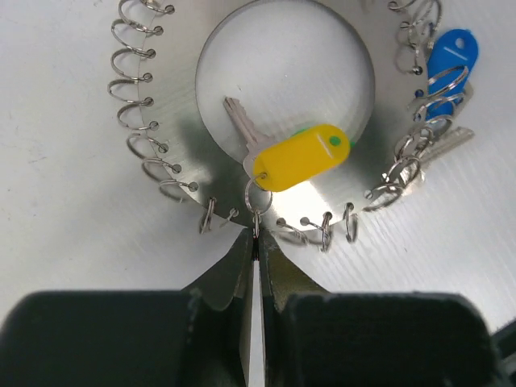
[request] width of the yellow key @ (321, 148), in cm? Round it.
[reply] 2
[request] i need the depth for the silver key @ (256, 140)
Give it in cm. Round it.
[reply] 16
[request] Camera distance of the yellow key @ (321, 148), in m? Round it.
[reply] 0.15
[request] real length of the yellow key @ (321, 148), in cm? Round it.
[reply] 5
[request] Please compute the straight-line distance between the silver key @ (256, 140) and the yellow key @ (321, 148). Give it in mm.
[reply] 32
